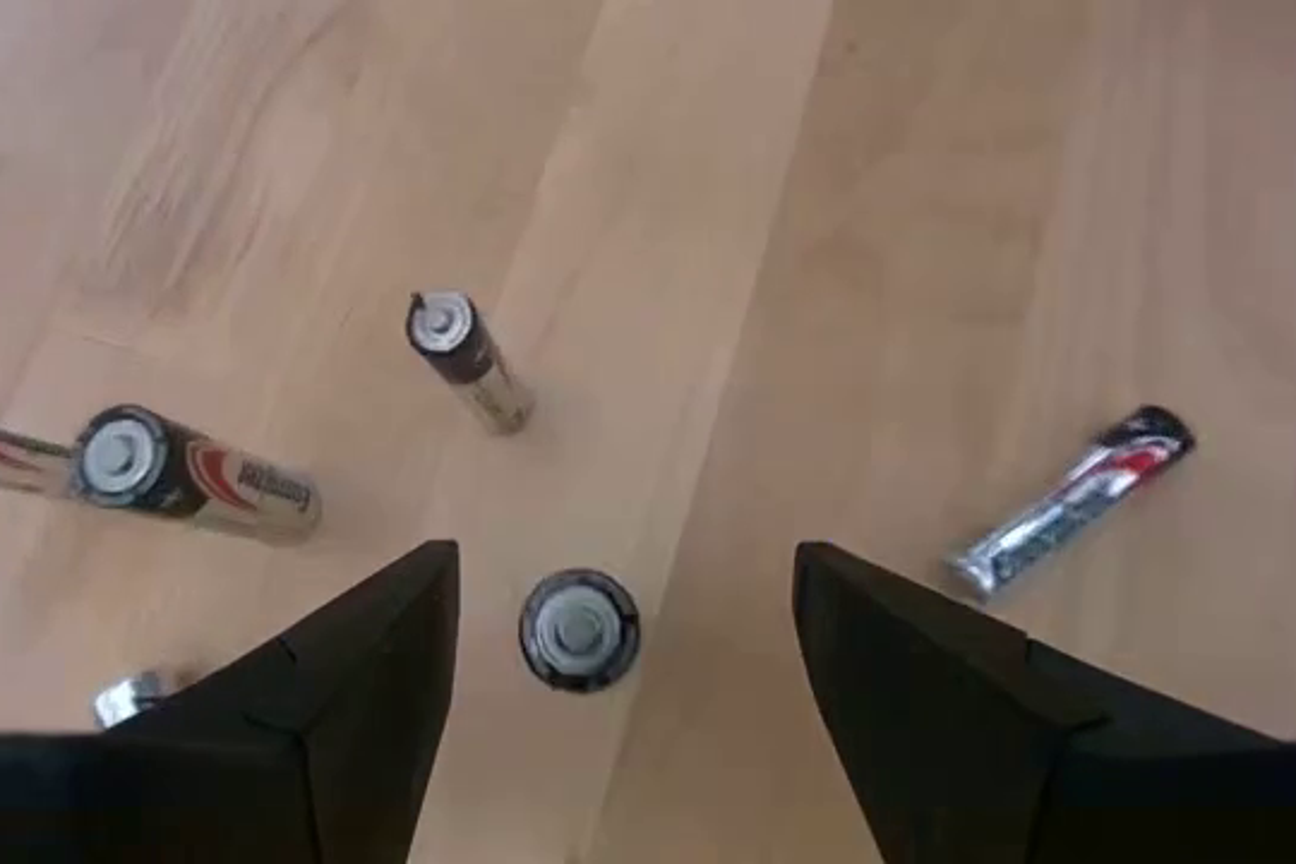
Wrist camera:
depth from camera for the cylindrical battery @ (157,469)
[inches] 4.1 in
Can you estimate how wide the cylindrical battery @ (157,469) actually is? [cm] 1.2 cm
